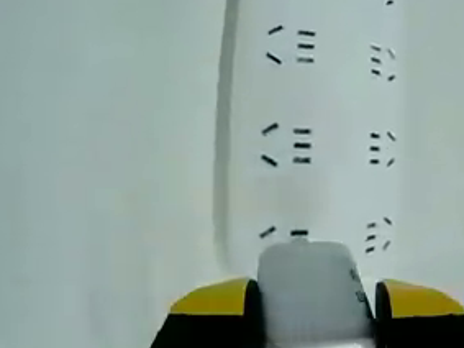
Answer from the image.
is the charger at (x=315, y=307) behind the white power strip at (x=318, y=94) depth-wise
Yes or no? no
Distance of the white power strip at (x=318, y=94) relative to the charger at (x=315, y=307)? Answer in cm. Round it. 9
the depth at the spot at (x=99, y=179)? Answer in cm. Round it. 16
